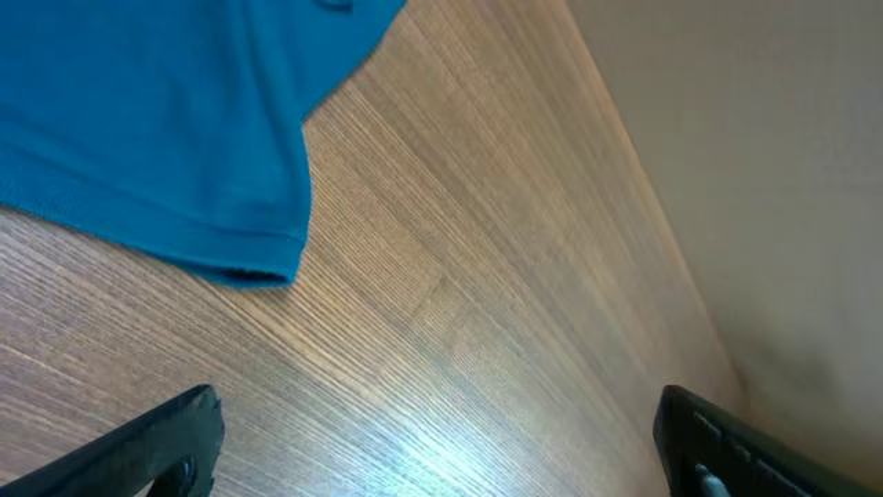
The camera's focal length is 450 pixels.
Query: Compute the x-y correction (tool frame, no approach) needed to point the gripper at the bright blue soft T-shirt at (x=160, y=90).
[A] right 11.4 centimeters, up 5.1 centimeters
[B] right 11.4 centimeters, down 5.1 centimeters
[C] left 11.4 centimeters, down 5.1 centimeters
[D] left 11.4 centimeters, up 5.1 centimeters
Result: [D]
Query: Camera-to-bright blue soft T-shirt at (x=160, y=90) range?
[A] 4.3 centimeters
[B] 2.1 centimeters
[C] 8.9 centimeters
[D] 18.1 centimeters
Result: [D]
